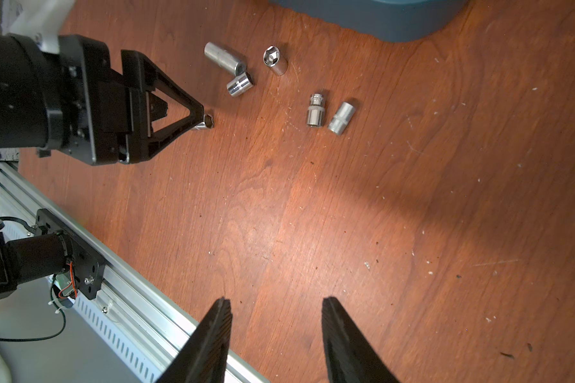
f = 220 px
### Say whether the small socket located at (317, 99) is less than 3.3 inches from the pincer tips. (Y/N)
N

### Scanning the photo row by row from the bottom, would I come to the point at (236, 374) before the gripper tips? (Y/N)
Y

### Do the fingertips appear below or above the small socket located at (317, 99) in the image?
below

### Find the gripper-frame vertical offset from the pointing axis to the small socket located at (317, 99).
2.8 inches up

